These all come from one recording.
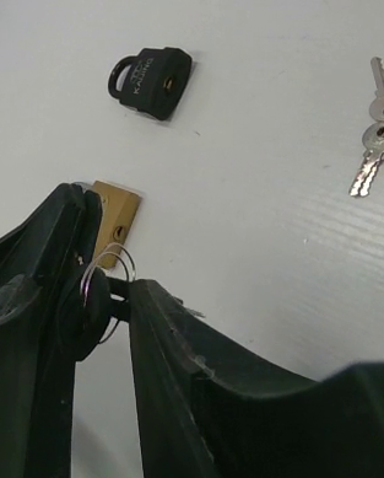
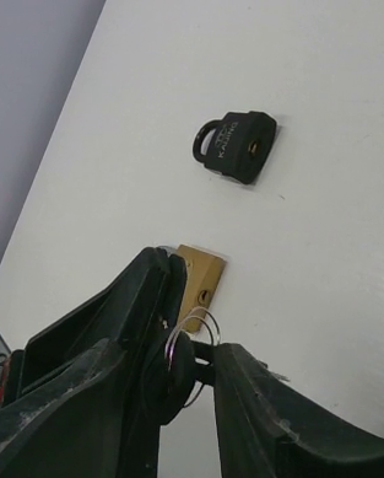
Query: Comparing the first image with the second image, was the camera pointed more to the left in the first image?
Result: No.
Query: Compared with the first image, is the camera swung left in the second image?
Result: Yes.
